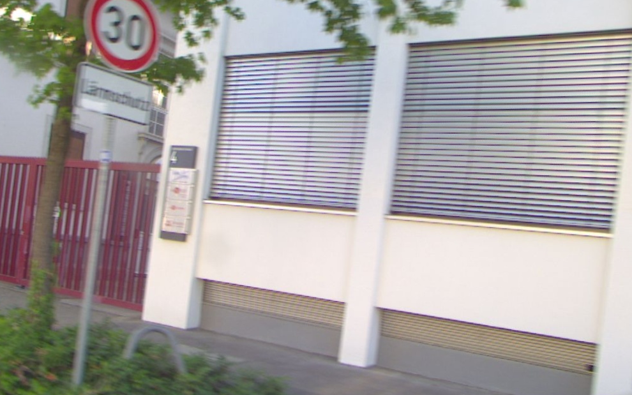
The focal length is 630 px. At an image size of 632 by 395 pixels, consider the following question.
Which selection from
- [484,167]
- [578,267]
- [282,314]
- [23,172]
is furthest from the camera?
[23,172]

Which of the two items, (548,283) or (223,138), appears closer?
(548,283)

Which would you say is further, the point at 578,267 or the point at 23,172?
the point at 23,172

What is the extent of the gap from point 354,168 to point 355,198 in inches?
16.9

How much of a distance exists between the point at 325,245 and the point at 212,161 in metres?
2.54

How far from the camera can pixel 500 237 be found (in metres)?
7.90

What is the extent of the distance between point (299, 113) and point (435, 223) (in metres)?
2.80

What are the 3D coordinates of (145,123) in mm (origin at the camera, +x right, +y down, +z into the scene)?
(-1293, -534, 4775)

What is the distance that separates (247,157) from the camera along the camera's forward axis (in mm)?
9988

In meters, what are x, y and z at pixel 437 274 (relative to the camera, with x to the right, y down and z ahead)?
(1.58, 0.96, 8.21)

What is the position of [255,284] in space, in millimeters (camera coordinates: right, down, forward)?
(-927, 1282, 9532)

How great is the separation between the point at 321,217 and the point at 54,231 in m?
4.30

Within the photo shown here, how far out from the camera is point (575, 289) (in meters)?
7.39

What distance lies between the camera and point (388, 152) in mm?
8667

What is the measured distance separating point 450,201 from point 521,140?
1.13 m

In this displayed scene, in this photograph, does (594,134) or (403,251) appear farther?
(403,251)

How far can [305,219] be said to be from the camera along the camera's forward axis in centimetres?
928

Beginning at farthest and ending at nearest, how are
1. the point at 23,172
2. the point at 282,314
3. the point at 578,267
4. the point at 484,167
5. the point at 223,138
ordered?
the point at 23,172, the point at 223,138, the point at 282,314, the point at 484,167, the point at 578,267

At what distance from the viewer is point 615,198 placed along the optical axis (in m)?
7.39

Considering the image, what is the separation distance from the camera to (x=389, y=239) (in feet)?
28.2

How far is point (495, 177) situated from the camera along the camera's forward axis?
8078 millimetres

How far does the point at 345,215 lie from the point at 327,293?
1089mm

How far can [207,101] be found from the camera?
1038 centimetres
